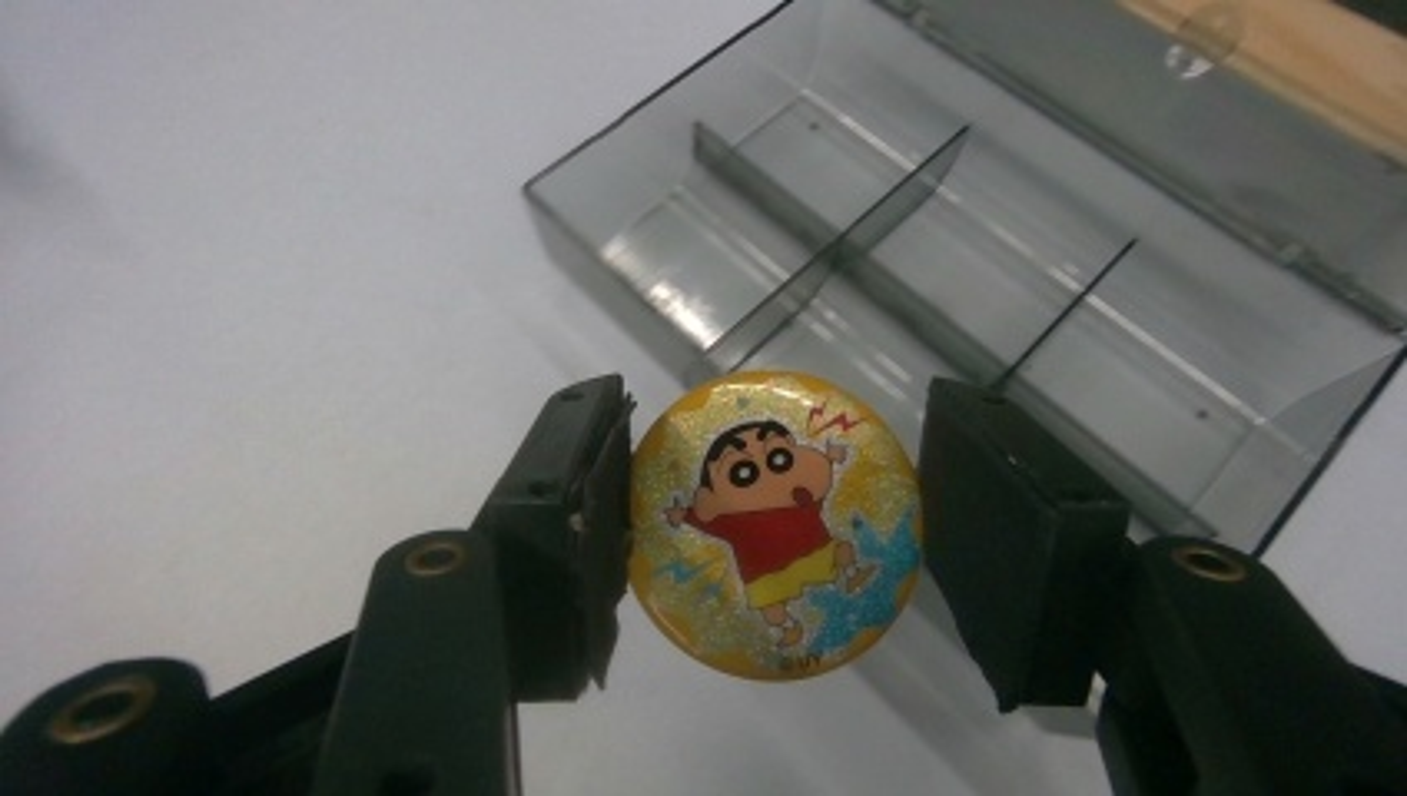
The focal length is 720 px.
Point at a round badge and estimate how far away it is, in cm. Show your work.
Position in the image: (774, 485)
Opposite edges: (774, 373), (774, 678)
Size in pixels = 678 - 373 = 305 px
True size ≈ 3.6 cm
Distance = focal length × true size / size in pixels = 720 × 3.6 / 305 = 8.5 cm
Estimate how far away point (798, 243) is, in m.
0.23
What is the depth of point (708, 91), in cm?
21.4
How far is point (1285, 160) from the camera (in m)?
0.25
